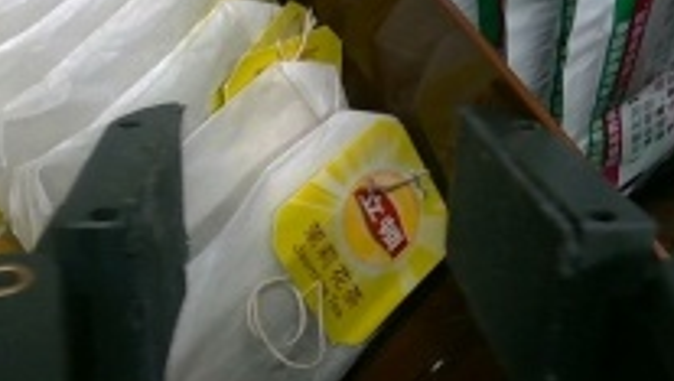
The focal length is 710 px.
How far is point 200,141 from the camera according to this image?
103mm

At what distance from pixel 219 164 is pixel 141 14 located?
0.97 inches

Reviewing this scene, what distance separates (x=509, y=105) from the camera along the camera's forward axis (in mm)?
96

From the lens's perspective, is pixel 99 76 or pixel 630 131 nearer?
pixel 99 76

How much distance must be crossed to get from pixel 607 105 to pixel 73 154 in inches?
3.50

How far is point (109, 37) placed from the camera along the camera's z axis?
97mm

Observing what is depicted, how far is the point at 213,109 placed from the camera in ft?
0.34

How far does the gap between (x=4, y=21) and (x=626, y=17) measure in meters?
0.09

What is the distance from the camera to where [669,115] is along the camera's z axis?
5.04 inches

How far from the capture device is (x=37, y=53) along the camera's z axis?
0.310 ft

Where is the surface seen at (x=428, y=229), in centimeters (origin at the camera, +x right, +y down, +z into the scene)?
(1.5, 0.7, 12.3)

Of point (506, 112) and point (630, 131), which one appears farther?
point (630, 131)

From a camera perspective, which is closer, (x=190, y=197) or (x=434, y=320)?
(x=190, y=197)

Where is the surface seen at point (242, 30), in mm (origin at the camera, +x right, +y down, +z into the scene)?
(-15, -25, 110)

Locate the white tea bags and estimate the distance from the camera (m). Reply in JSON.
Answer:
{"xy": [73, 37], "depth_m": 0.097}

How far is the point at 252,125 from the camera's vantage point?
4.23 inches

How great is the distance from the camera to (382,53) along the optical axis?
0.372 feet
